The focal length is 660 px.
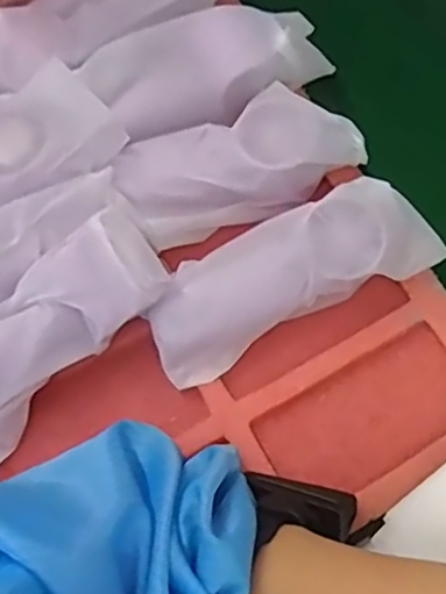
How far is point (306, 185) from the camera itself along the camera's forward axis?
468 mm

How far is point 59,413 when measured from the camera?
0.45m

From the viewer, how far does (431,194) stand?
21.33 inches

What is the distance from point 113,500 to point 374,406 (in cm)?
19.0

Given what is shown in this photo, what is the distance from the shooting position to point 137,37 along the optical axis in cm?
48.3

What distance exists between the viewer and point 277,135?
0.45m

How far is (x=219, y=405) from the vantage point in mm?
426

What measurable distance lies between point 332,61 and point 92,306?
260 mm

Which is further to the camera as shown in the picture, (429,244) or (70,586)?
(429,244)

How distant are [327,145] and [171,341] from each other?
16.5 cm

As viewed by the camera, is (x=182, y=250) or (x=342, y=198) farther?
(x=182, y=250)

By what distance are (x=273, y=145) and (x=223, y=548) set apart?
26.5 cm

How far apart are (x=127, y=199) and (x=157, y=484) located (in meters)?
0.20

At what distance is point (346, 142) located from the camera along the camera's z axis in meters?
0.44

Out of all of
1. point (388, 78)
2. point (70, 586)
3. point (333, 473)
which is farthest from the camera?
point (388, 78)

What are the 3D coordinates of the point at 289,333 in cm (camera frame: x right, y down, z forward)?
(4.6, 2.5, 44.2)

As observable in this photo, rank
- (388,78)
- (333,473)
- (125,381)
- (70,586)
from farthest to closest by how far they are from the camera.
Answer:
(388,78) > (125,381) > (333,473) > (70,586)

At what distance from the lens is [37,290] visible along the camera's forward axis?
422mm

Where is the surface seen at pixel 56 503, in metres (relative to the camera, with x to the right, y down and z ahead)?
(-0.078, 0.101, 0.326)

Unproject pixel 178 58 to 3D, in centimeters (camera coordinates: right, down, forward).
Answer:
(-2.5, -15.9, 48.3)

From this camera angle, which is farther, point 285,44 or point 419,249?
point 285,44

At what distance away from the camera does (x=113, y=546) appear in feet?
0.96

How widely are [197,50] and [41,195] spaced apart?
14.5cm
